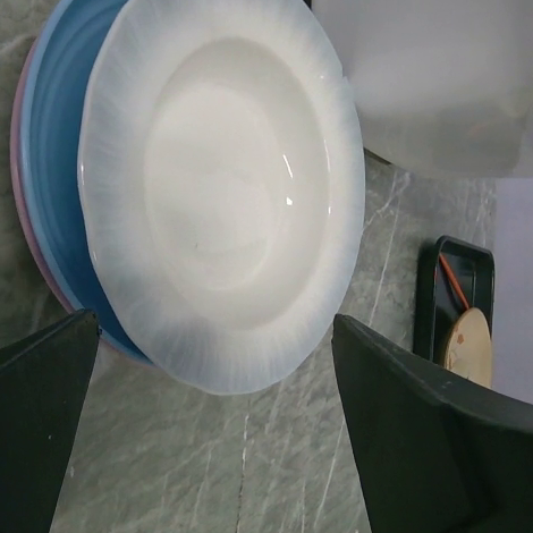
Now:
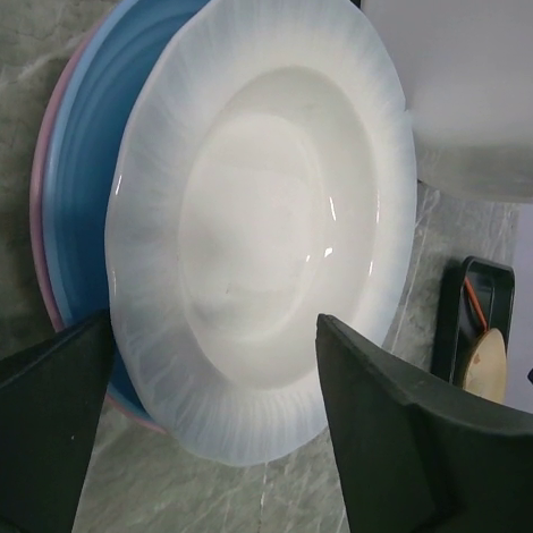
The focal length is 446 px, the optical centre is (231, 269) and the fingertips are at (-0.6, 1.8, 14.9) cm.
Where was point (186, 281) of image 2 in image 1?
[160, 239]
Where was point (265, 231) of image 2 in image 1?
[230, 192]
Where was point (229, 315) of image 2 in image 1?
[205, 268]
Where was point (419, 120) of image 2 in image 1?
[364, 91]
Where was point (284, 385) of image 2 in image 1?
[261, 325]
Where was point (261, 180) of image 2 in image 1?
[219, 145]
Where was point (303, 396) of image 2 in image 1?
[278, 334]
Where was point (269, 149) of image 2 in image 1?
[223, 116]
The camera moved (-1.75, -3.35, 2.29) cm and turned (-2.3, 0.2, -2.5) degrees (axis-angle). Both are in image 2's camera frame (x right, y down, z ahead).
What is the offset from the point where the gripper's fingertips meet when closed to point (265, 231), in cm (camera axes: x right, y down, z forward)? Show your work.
Match in image 1: (230, 192)
Lens distortion: small
Without the rotation = (230, 192) rotated by (2.3, -0.2, 2.5) degrees = (232, 173)
Disparity in y = 173 − 231 = -58 px
Pixels from centre = 173 − 269 = -96 px
Depth = (focal length × move down − pixels from centre × move ahead) / disparity = (446 × (-3.35) − (-96) × 2.29) / (-58) = (-1494.1 − (-219.84)) / (-58) = -1274.26 / (-58) = 22.0 cm
Right of the camera = (x − centre x) × depth / focal length = (265 − 231) × 22.0 / 446 = 1.7 cm
Down from the camera = (y − centre y) × depth / focal length = (231 − 269) × 22.0 / 446 = -1.9 cm
From the fingertips = (right, down, depth) − fingertips = (1.7, -1.9, 22.0) − (-0.6, 1.8, 14.9) = (2.3, -3.7, 7.1) cm
Between the fingers? no
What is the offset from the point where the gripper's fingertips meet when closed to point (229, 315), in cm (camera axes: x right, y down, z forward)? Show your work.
Match in image 1: (205, 268)
Lens distortion: small
Without the rotation = (205, 268) rotated by (2.3, -0.2, 2.5) degrees = (204, 249)
Disparity in y = 249 − 315 = -66 px
Pixels from centre = 249 − 269 = -20 px
Depth = (focal length × move down − pixels from centre × move ahead) / disparity = (446 × (-3.35) − (-20) × 2.29) / (-66) = (-1494.1 − (-45.8)) / (-66) = -1448.3 / (-66) = 21.9 cm
Right of the camera = (x − centre x) × depth / focal length = (229 − 231) × 21.9 / 446 = -0.1 cm
Down from the camera = (y − centre y) × depth / focal length = (315 − 269) × 21.9 / 446 = 2.3 cm
From the fingertips = (right, down, depth) − fingertips = (-0.1, 2.3, 21.9) − (-0.6, 1.8, 14.9) = (0.5, 0.5, 7.0) cm
Between the fingers? no
